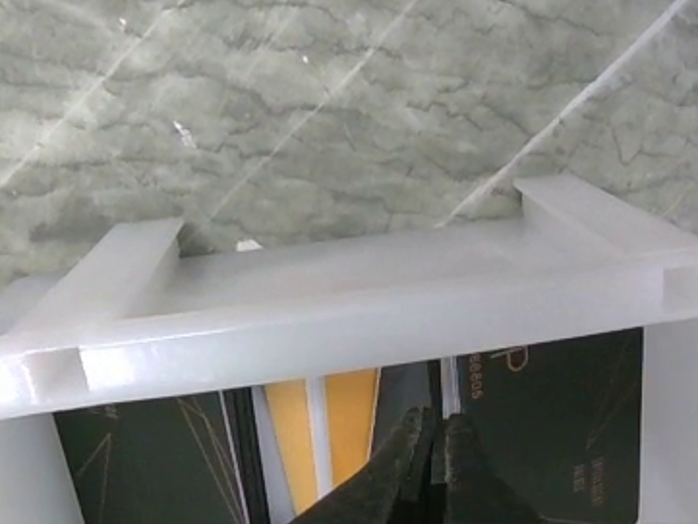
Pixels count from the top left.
How much is the distance from pixel 538,28 to pixel 343,198? Report lengths in cm. Leave out the unit.
5.9
Depth-wise, how much farther is pixel 343,198 than pixel 314,335? Report lengths in cm. Leave out the unit.
7.5
Work out how far pixel 683,418 is from the camera's viewpoint. Report lengths in cm. Leave out the unit.
15.8
distance camera pixel 656,87
Report lengths in cm. Leave out the unit.
17.8
Pixel 683,418 to pixel 10,250, how far? Report lengths in cm. Leave out the unit.
15.4
